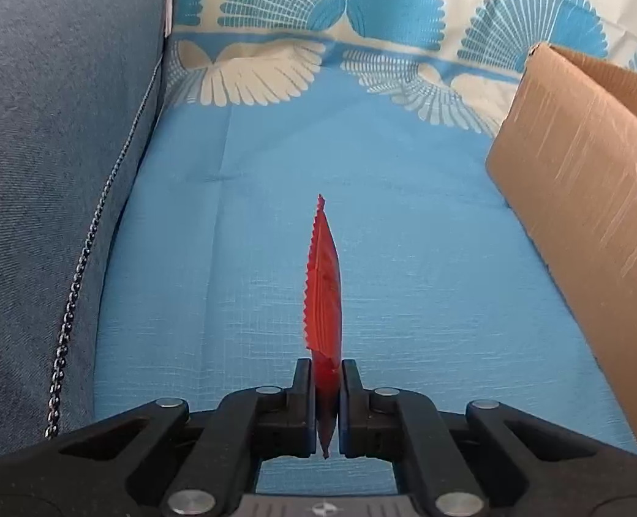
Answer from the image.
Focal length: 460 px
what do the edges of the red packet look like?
zigzag, serrated

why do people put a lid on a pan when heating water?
It traps heat so the water boils faster.

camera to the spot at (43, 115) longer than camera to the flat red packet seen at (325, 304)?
Yes

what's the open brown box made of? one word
Cardboard

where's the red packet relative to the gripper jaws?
held between the two jaws

